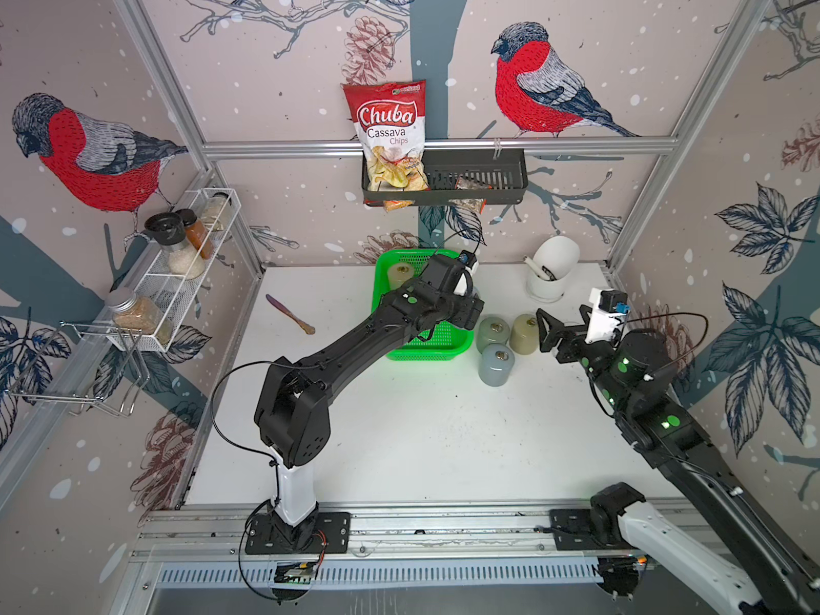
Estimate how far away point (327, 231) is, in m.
1.178
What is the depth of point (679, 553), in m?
0.541
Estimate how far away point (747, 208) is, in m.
0.763
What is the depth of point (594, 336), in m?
0.600
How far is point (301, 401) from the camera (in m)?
0.461
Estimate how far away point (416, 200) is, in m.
0.910
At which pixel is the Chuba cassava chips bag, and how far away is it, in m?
(392, 145), 0.851 m
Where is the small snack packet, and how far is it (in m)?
(465, 184), 0.925 m
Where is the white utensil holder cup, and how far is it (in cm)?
(561, 254), 107.7 cm
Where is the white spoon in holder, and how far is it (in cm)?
(542, 274), 106.5 cm
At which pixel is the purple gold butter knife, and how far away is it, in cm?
(276, 304), 113.0 cm
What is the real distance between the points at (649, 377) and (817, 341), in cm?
41.0
